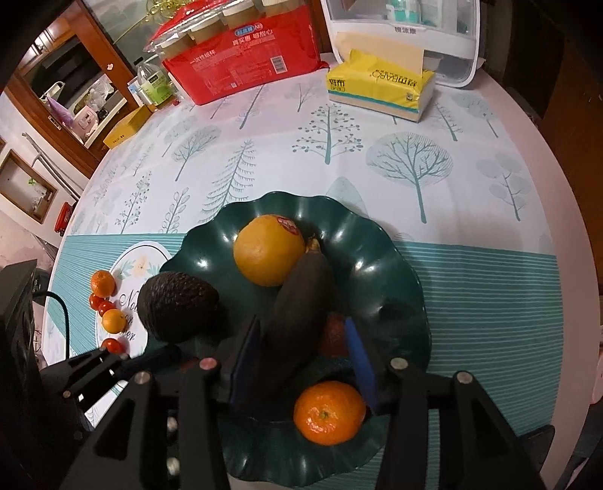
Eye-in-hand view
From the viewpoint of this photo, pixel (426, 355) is 121 mm away.
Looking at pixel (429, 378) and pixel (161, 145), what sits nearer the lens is pixel (429, 378).
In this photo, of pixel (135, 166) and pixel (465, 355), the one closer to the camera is pixel (465, 355).
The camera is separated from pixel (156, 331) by 151 mm.
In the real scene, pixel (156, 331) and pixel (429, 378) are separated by 185 mm, point to point.
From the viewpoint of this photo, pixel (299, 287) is 138 mm away.
